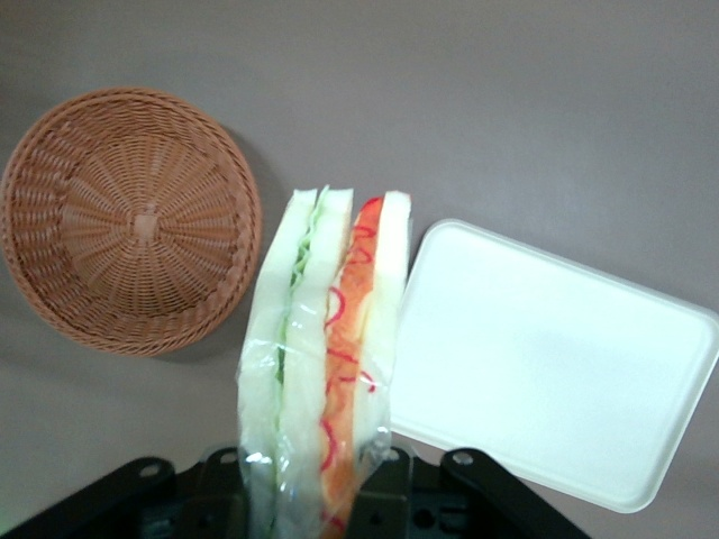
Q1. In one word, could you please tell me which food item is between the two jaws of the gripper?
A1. Sandwich

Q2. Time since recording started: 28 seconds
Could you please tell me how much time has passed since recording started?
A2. 28 seconds

Q3. Quick one: depth of the cream tray at (561, 366)?
A3. Somewhere near 530 millimetres.

Q4. Depth reading at point (85, 354)?
A4. It's roughly 549 millimetres from the lens.

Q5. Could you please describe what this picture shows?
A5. A black gripper is at a wrapped sandwich, with a round brown wicker basket and a white rectangular tray on a grey surface.

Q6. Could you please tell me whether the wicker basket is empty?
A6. Yes, the wicker basket is empty.

